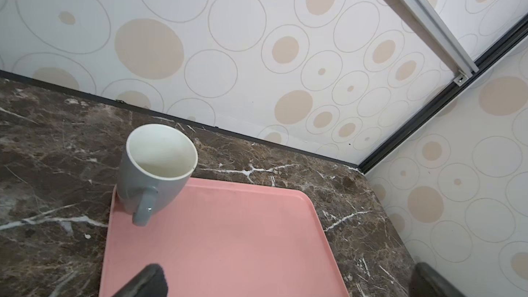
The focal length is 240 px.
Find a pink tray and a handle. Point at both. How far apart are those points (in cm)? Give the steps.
Pink tray: pixel (258, 296), depth ≈ 35.6 cm
Handle: pixel (144, 211), depth ≈ 25.7 cm
Difference in the image plane ≈ 18.0 cm
Depth difference = 35.6 - 25.7 = 9.9 cm
Straight-line distance = √(difference in the image plane² + depth difference²) = √(18.0² + 9.9²) = 20.5 cm
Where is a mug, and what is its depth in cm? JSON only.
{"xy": [158, 156], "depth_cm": 32.6}
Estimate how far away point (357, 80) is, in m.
0.626
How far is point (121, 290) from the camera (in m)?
0.079
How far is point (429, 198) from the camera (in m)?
0.756
